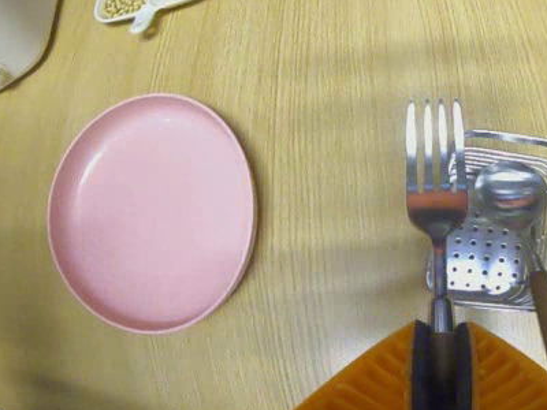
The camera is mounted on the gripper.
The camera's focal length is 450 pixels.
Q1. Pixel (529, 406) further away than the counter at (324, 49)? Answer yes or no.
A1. No

